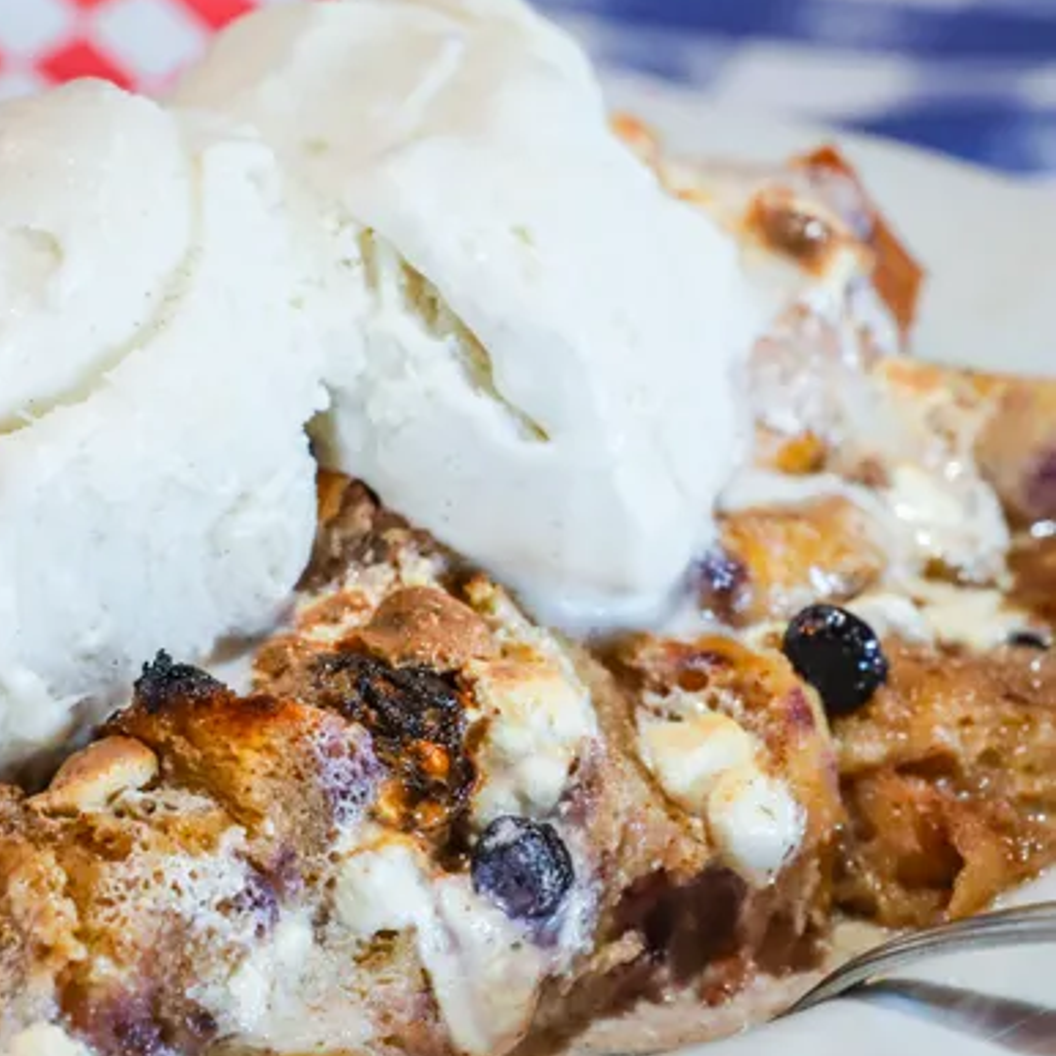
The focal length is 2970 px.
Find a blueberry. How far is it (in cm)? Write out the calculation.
Position in the image: (835, 657)
Opposite edges: (805, 611), (868, 698)
Apparent span = √((868 − 805)² + (698 − 611)²) = 107 px
True span ≈ 1.0 cm
Distance from the camera = focal length × true span ÷ apparent span = 2970 × 1.0 ÷ 107 = 27.8 cm
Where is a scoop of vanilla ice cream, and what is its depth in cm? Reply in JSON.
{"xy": [9, 460], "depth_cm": 25.2}
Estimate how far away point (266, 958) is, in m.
0.25
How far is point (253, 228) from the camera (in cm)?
26.9
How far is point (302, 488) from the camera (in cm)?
27.2
